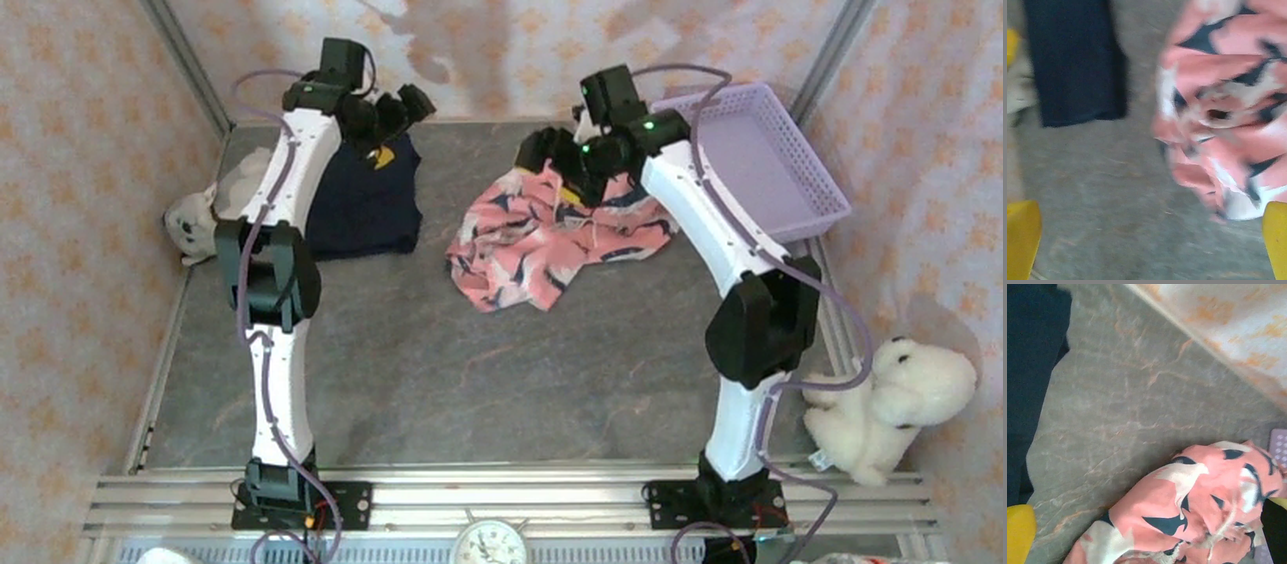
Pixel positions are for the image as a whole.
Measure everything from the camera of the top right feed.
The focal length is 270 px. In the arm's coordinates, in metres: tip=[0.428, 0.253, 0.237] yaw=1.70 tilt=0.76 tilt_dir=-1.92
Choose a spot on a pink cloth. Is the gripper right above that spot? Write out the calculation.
Pink cloth: pixel (1272, 74)
Where the gripper would land: (1278, 139)
Error right in the image ≈ -0.015 m
Error up in the image ≈ 0.050 m
Image right, in the arm's axes = (cos(yaw), sin(yaw)) = (cos(1.70), sin(1.70)) = (-0.129, 0.992)
Image up, in the arm's axes = (-sin(yaw), cos(yaw)) = (-0.992, -0.129)
Move = error right * image right + error up * image up = -0.015 * (-0.129, 0.992) + 0.050 * (-0.992, -0.129) = (-0.048, -0.021) m
Target = tip + move = (0.428, 0.253) + (-0.048, -0.021) = (0.380, 0.232) m
Distance to move = sqrt((-0.048)^2 + (-0.021)^2) = 0.052 m
Lined up (within 0.02 m)? 0.052 >= 0.02, so no
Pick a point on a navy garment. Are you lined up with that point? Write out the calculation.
Navy garment: pixel (1073, 46)
Where the gripper would land: (1278, 139)
Error right in the image ≈ -0.310 m
Error up in the image ≈ 0.096 m
Image right, in the arm's axes = (cos(yaw), sin(yaw)) = (cos(1.70), sin(1.70)) = (-0.129, 0.992)
Image up, in the arm's axes = (-sin(yaw), cos(yaw)) = (-0.992, -0.129)
Move = error right * image right + error up * image up = -0.310 * (-0.129, 0.992) + 0.096 * (-0.992, -0.129) = (-0.055, -0.320) m
Target = tip + move = (0.428, 0.253) + (-0.055, -0.320) = (0.373, -0.067) m
Distance to move = sqrt((-0.055)^2 + (-0.320)^2) = 0.325 m
Lined up (within 0.02 m)? 0.325 >= 0.02, so no
